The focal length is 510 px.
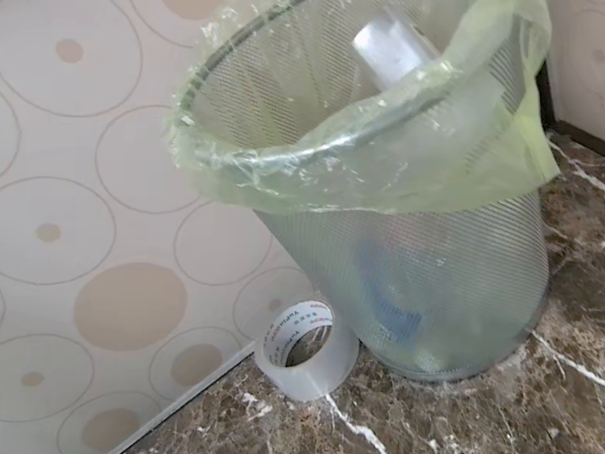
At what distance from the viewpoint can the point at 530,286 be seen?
0.426m

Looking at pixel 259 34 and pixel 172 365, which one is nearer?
pixel 259 34

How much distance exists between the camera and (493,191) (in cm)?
32.7

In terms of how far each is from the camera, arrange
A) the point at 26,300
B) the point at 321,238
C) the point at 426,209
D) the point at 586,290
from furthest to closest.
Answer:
the point at 26,300
the point at 586,290
the point at 321,238
the point at 426,209

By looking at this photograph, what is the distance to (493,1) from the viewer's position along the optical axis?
0.265m

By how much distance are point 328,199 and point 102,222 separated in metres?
0.332

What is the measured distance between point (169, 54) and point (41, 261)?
8.60 inches

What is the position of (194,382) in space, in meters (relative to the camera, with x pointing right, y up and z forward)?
(-0.122, -0.180, 0.689)

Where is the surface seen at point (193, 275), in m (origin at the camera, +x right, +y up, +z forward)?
(-0.111, -0.051, 0.624)

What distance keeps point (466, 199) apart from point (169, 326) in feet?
1.390

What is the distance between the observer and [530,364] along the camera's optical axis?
1.425 ft

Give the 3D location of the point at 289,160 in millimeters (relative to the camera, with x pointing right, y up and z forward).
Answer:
(-3, 33, 290)

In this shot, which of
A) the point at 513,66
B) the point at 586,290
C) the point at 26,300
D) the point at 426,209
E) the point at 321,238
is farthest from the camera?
the point at 26,300

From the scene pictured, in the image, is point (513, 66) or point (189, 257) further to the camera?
point (189, 257)

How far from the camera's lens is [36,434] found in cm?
64.6

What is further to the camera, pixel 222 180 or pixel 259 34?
pixel 259 34

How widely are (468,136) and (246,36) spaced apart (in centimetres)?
25.5

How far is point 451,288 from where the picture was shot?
0.381 metres

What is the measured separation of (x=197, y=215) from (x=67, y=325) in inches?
6.39

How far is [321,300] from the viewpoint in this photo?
0.562 meters

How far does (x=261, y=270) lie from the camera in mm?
652

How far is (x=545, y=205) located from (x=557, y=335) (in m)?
0.170

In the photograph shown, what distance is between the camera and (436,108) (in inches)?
10.45
